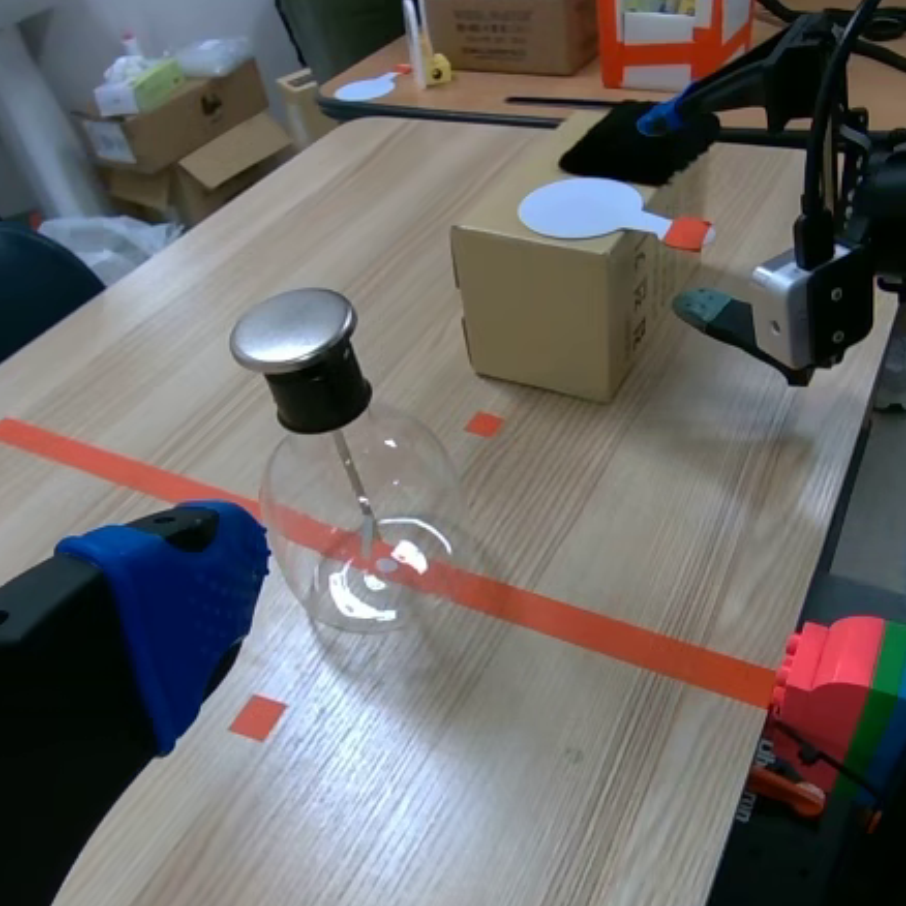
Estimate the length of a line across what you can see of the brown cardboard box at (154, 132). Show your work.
Physical size: about 48.4 cm
Opposite edges: (93, 153), (263, 96)
Size in pixels = sqrt((263 - 93)^2 + (153 - 96)^2) = 179 px
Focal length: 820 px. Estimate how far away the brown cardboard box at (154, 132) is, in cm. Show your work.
Distance = focal length * physical size / size in pixels = 820 * 48.4 / 179 = 221.7 cm
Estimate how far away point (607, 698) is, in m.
0.359
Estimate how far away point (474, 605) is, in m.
0.403
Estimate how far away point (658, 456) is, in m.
0.463
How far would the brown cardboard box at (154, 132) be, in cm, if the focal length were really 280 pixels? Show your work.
Distance = focal length * physical size / size in pixels = 280 * 48.4 / 179 = 75.7 cm
